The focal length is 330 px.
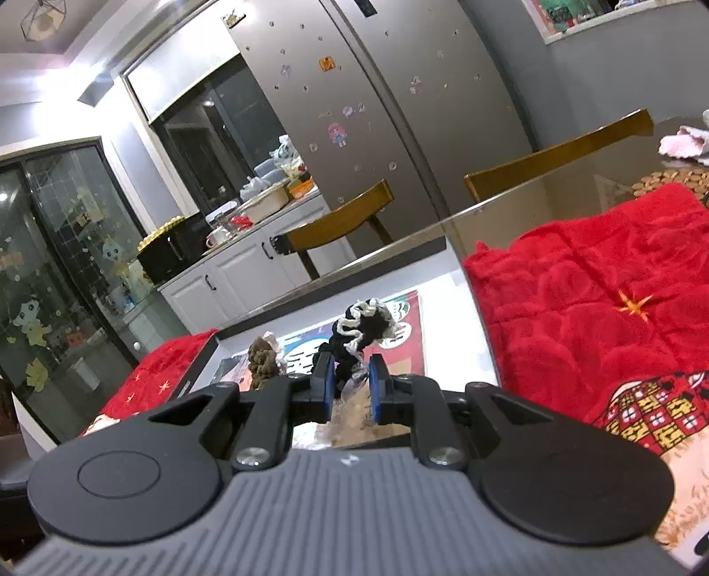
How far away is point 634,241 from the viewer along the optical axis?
186 millimetres

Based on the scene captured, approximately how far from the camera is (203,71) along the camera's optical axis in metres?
1.760

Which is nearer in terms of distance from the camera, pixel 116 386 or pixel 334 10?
pixel 334 10

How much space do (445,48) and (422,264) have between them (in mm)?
1221

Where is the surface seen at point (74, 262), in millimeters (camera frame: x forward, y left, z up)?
(1488, 1687, 115)

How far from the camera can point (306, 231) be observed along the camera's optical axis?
1118 mm

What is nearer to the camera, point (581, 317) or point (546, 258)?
point (581, 317)

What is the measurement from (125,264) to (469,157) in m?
2.217

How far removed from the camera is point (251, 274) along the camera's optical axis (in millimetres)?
1903

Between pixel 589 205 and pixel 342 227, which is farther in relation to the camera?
pixel 342 227

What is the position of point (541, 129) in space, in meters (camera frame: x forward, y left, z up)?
(1.128, -0.810, 0.647)

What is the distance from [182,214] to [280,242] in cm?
147.1

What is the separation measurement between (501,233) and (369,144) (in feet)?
3.301

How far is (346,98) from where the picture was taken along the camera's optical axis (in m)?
1.170

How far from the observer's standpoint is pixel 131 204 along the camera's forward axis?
2102 mm

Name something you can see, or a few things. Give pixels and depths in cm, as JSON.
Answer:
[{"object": "tabletop", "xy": [553, 204], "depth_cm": 36.5}, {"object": "red blanket", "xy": [597, 288], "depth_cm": 19.1}]

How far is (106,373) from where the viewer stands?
4.918 ft

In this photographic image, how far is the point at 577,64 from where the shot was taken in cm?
67.6
